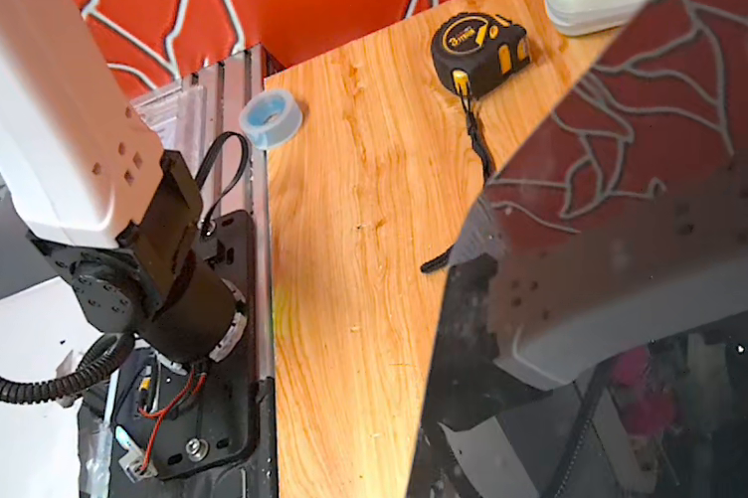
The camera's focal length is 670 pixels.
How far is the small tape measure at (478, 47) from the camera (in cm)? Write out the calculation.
Actual span ≈ 6.7 cm
Edge pixels: (439, 78), (511, 22)
Apparent span = √((511 − 439)² + (78 − 22)²) = 91 px
Depth = focal length × actual span / apparent span = 670 × 6.7 / 91 = 49.3 cm
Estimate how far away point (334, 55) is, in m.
0.620
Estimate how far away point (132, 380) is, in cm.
48.3
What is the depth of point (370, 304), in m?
0.455
